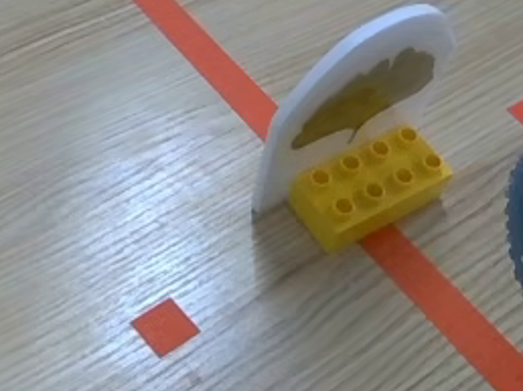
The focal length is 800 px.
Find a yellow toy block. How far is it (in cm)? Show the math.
Location: (390, 177)
Endpoints: (303, 220), (435, 154)
Apparent size = √((435 − 303)² + (220 − 154)²) = 148 px
Real size ≈ 6.5 cm
Depth = focal length × real size / apparent size = 800 × 6.5 / 148 = 35.1 cm
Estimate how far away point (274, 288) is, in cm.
32.8
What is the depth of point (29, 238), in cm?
34.1
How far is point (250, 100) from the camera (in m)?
0.397
